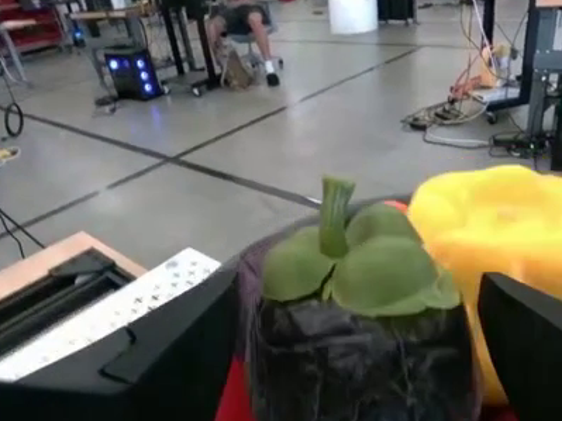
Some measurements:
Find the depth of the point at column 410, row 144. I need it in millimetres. 2814 mm.
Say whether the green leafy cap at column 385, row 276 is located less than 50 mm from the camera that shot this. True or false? false
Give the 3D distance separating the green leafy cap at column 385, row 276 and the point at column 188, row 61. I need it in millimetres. I get 5174 mm.
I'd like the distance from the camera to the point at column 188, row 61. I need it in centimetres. Roughly 492.1 cm from the viewpoint.
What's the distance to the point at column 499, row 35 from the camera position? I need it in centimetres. I'd estimate 300.1 cm.
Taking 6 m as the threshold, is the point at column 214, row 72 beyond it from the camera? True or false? false
